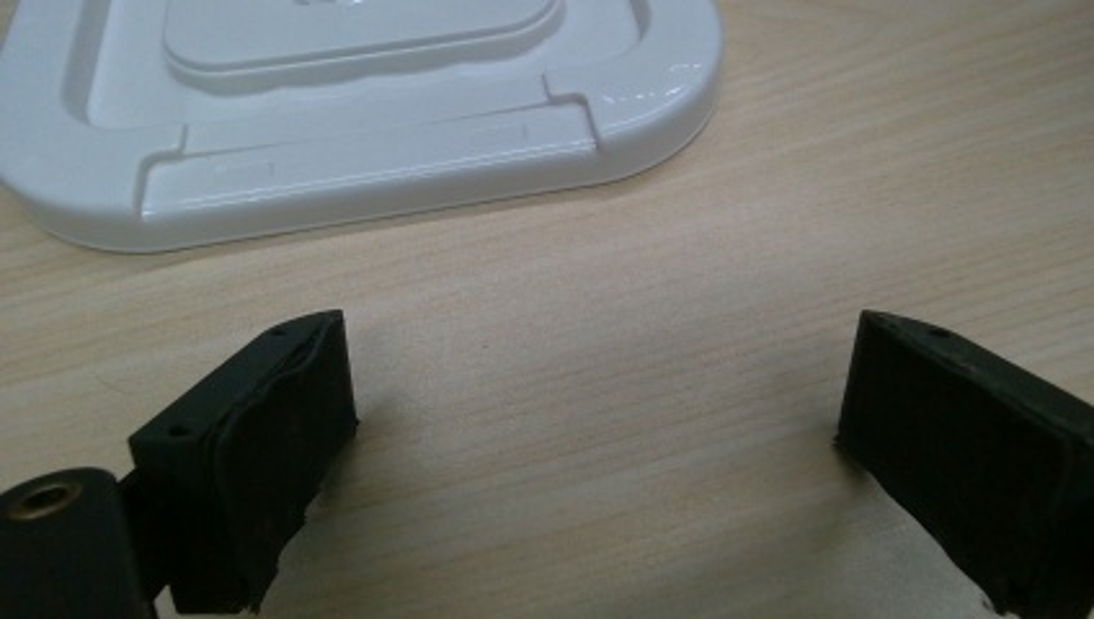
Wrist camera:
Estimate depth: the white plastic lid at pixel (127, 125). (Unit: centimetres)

Around 13 centimetres

